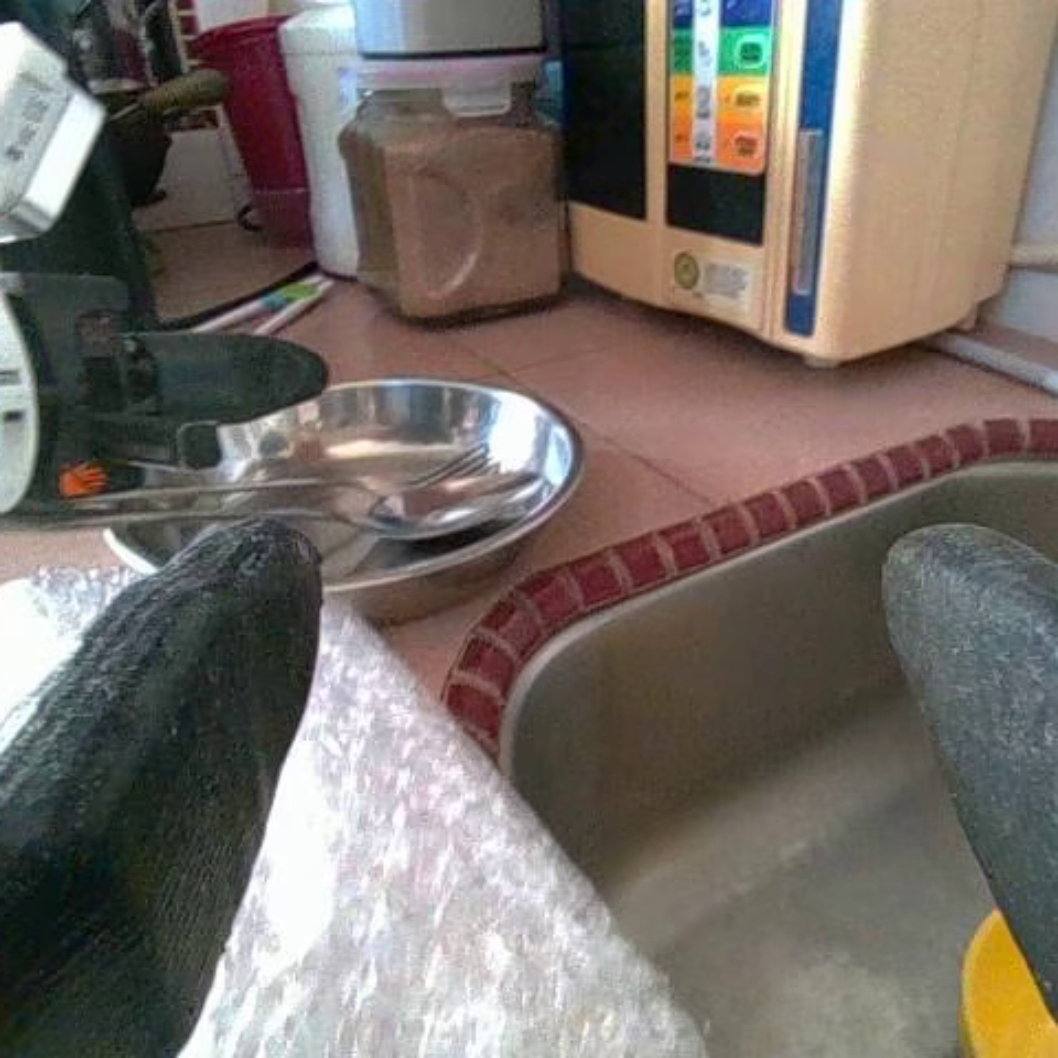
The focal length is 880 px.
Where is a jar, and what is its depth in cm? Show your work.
Position in the image: (448, 148)
Endpoints: (445, 59), (458, 317)
Apparent span = sqrt((458 - 445)^2 + (317 - 59)^2) = 258 px
True span ≈ 13.6 cm
Depth = focal length * true span / apparent span = 880 * 13.6 / 258 = 46.4 cm
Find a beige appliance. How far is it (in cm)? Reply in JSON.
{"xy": [796, 170], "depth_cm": 37.5}
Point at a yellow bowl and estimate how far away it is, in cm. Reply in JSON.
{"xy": [997, 1019], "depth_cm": 27.7}
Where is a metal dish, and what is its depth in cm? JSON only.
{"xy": [389, 428], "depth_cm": 35.5}
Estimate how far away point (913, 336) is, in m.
0.411
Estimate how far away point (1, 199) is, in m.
0.209
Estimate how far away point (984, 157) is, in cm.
39.5
